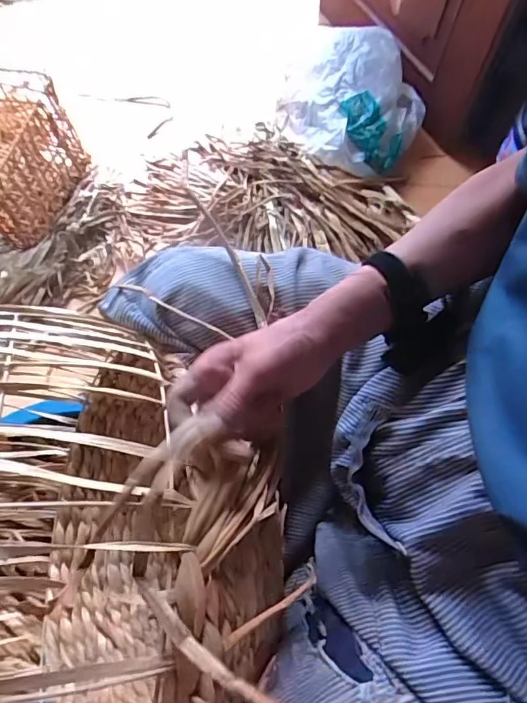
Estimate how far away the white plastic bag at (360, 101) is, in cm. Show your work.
Edge pixels: (359, 27), (359, 177)
Actual size ≈ 36.7 cm
Size in pixels = 177 − 27 = 150 px
Focal length ≈ 490 px
Depth = focal length × actual size ÷ size in pixels = 490 × 36.7 ÷ 150 = 119.9 cm
